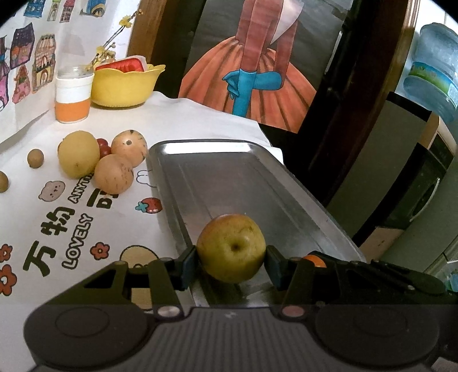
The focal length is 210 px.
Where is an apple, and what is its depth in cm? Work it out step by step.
Position in the image: (231, 244)
Opposite edges: (220, 216), (242, 281)
Size in pixels = √((242 − 220)² + (281 − 216)²) = 69 px
Actual size ≈ 4.5 cm
Depth = focal length × actual size / size in pixels = 210 × 4.5 / 69 = 13.7 cm
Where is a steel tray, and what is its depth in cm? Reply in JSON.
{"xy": [204, 180], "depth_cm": 28.6}
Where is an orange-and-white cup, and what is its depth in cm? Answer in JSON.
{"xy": [73, 81], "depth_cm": 26.0}
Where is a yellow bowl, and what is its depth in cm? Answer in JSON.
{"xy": [115, 88], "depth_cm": 35.6}
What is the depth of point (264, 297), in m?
0.172
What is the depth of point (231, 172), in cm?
31.6
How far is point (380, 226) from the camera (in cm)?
63.2
